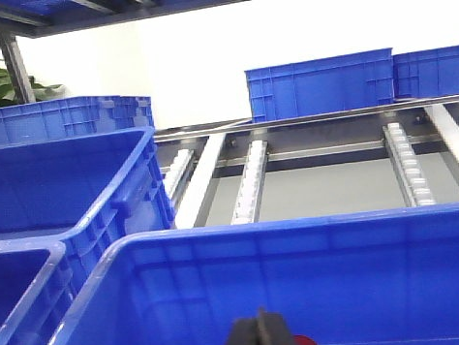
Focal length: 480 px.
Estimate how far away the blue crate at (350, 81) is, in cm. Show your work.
Physical size ≈ 41.8 cm
Opposite edges: (250, 97), (391, 75)
Size in pixels = √((391 - 250)² + (97 - 75)²) = 143 px
Depth = focal length × physical size / size in pixels = 480 × 41.8 / 143 = 140.3 cm
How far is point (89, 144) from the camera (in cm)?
78.5
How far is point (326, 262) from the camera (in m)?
0.462
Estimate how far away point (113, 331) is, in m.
0.438
